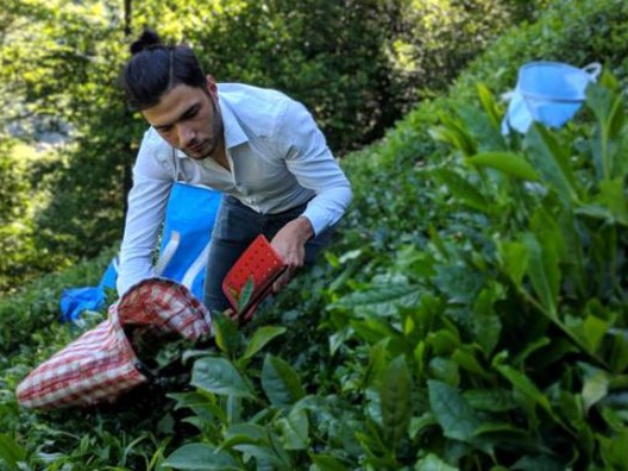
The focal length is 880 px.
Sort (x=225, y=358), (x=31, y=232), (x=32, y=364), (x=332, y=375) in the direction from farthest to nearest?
(x=31, y=232), (x=32, y=364), (x=332, y=375), (x=225, y=358)

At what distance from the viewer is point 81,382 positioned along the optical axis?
3004mm

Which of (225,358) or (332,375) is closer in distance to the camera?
(225,358)

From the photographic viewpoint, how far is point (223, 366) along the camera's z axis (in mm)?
1984

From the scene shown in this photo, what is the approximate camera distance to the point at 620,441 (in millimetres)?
1299

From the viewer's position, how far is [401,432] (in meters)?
1.54

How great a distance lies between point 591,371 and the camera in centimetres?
136

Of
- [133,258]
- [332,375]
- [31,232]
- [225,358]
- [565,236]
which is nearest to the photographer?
[565,236]

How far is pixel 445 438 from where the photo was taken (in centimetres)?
152

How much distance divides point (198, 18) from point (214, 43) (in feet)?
1.77

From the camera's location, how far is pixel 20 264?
1997 centimetres

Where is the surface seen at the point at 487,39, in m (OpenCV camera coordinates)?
(3.13, -3.54, 16.00)

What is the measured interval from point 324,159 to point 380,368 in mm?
1787

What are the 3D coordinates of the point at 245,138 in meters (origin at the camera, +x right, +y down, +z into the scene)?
(-0.26, -0.37, 3.32)

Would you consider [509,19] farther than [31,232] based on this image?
No

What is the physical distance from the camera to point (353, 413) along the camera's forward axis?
6.08 feet

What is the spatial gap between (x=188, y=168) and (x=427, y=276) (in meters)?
2.06

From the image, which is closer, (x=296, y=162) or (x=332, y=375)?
(x=332, y=375)

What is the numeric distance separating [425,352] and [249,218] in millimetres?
2381

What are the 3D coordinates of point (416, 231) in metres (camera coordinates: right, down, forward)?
(0.33, -0.01, 2.82)

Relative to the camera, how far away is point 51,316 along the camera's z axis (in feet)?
18.7

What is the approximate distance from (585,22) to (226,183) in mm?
3505

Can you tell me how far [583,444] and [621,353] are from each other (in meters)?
0.16
